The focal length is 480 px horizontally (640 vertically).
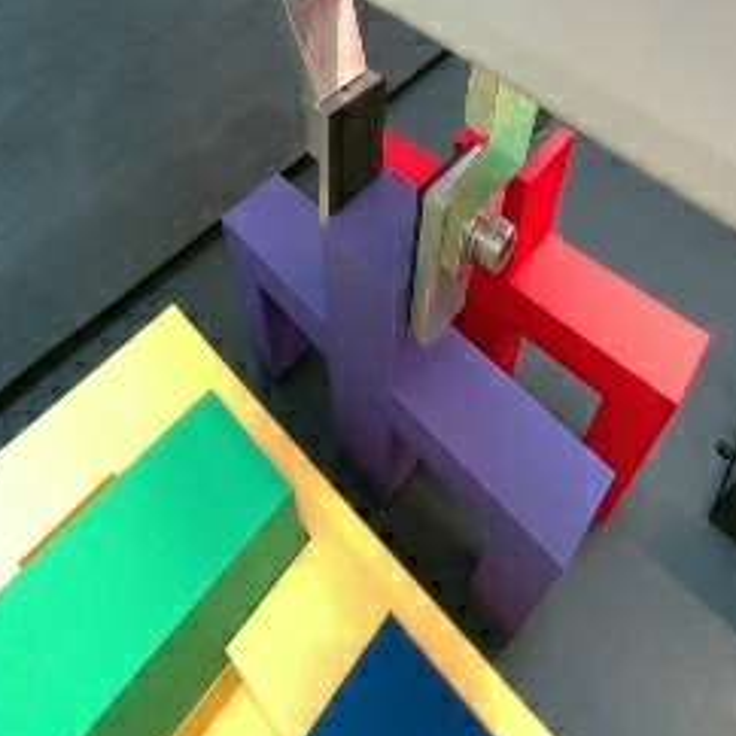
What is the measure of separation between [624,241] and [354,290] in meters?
0.22

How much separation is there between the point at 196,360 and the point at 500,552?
12.2 centimetres

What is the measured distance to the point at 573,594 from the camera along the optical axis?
191 mm

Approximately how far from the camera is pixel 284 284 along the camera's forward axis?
0.619 ft

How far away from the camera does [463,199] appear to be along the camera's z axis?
118 mm

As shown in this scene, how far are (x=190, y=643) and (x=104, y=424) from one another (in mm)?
80

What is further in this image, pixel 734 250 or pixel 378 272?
pixel 734 250

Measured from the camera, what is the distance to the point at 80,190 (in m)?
0.25

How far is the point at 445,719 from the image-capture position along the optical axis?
0.10 m

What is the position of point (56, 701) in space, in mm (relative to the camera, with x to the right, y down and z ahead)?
(-67, 54, 101)

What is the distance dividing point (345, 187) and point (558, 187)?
8.2cm

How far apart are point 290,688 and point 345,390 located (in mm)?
88

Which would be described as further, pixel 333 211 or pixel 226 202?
pixel 226 202

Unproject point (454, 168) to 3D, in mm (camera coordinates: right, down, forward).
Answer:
(22, -39, 124)

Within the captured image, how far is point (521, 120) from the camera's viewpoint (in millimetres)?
108

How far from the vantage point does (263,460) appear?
128mm

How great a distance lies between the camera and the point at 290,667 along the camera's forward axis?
0.422ft

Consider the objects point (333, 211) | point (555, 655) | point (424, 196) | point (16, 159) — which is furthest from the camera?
point (16, 159)

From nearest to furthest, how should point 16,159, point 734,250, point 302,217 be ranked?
point 302,217, point 16,159, point 734,250

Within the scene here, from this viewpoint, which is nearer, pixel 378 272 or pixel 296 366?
pixel 378 272

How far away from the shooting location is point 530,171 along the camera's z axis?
0.16 metres

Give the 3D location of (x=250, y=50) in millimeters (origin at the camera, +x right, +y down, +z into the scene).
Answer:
(-75, -153, 302)

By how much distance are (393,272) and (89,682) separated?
0.351 ft
